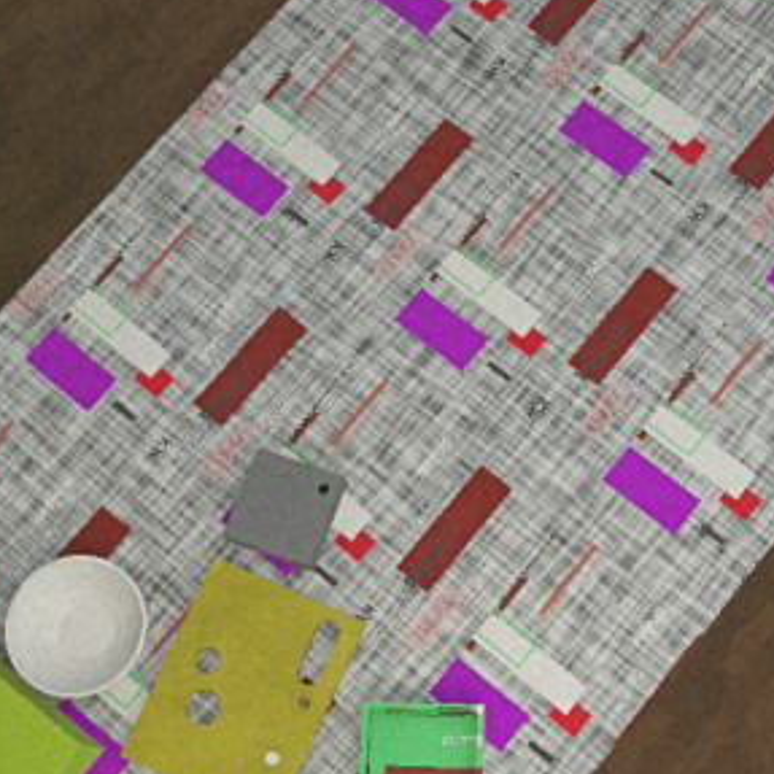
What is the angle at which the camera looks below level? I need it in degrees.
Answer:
71
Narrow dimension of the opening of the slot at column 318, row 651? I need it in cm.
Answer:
2.2
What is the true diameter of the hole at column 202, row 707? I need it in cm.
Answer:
3.2
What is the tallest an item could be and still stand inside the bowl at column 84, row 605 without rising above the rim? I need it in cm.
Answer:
3.0
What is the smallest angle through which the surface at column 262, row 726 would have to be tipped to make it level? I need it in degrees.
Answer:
0
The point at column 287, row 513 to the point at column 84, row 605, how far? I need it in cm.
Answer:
20.1
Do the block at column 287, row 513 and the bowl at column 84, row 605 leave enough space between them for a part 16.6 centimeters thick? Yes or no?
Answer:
no
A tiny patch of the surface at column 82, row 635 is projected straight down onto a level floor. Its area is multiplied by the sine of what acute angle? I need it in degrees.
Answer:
90
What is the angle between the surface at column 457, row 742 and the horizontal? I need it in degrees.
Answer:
0
